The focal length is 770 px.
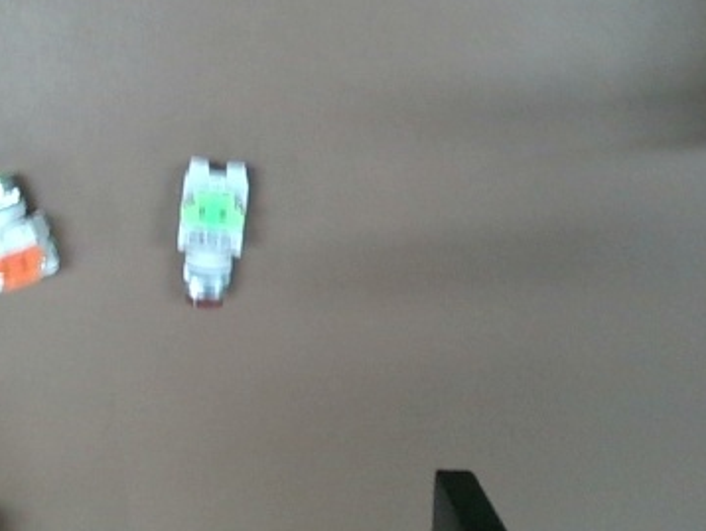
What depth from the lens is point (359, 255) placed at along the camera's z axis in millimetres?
480

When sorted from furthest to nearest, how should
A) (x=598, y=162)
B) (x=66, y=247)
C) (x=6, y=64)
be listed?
(x=598, y=162) → (x=66, y=247) → (x=6, y=64)

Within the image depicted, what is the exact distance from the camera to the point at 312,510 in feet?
1.71

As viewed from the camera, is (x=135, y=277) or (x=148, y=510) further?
(x=148, y=510)

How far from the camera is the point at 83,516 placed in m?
0.50

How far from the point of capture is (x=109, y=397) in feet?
1.58

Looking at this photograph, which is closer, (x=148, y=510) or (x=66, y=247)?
(x=66, y=247)

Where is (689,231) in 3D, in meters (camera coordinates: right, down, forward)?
(0.208, -0.022, 0.504)

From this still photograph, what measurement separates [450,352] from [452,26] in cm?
20.2

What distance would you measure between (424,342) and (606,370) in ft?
0.40

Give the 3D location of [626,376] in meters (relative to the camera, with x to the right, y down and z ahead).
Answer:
(0.175, 0.071, 0.524)

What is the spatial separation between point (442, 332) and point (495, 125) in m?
0.13

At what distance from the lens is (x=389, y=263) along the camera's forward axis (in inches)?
19.06

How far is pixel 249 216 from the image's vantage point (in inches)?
18.29

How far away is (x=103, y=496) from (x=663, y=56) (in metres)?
0.45

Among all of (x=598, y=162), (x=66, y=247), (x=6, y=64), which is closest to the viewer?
(x=6, y=64)

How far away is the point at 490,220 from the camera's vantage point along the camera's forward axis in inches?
19.11

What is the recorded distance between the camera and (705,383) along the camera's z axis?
0.53 meters

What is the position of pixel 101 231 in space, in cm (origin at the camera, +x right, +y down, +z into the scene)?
(-15.4, -2.0, 45.5)

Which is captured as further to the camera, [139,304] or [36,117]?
[139,304]

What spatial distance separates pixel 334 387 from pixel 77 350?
0.544 feet

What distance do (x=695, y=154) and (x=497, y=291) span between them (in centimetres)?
14.5

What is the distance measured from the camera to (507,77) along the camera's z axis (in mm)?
464
